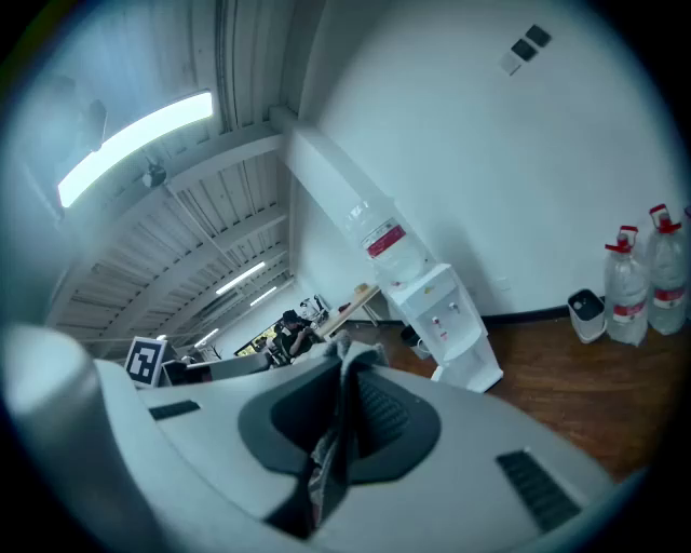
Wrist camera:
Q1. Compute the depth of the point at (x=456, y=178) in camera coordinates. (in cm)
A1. 77.4 centimetres.

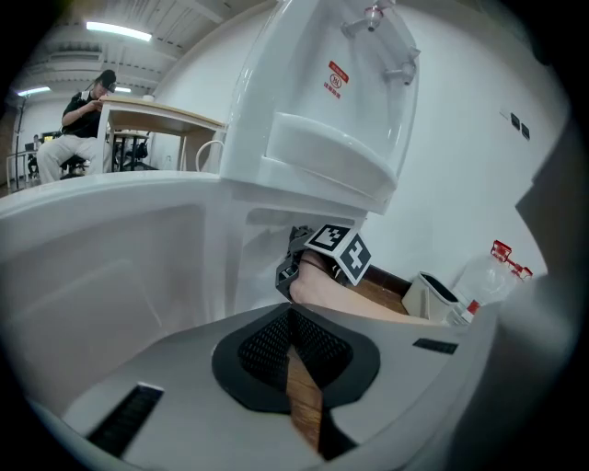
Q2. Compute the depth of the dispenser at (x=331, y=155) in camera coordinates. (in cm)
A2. 10.3 centimetres.

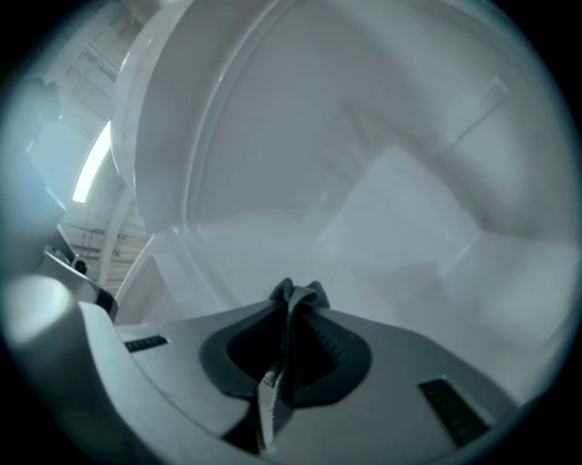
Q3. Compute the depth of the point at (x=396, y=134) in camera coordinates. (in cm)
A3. 13.6 centimetres.

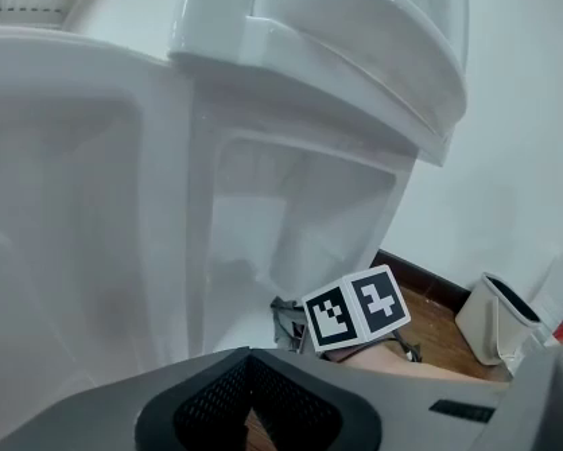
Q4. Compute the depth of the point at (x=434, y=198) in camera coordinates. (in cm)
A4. 61.1 centimetres.

